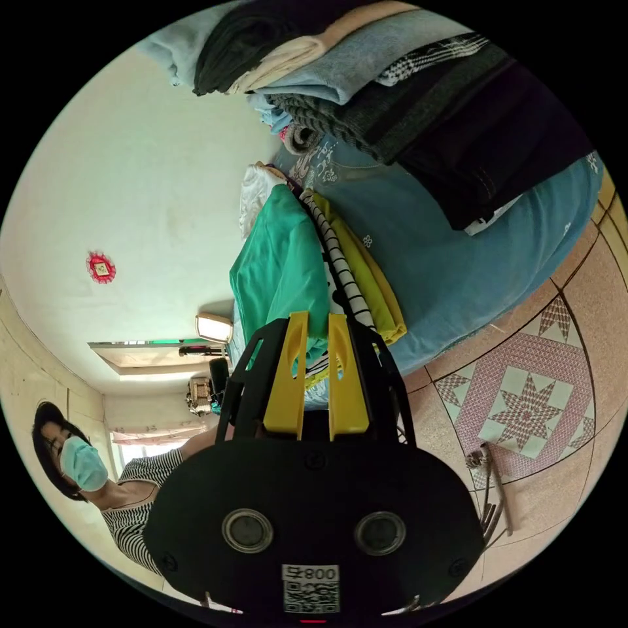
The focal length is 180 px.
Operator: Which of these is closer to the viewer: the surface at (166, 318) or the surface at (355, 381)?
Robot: The surface at (355, 381).
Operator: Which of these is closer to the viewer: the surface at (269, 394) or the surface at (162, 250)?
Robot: The surface at (269, 394).
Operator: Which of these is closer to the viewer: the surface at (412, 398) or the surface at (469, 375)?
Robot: The surface at (469, 375).
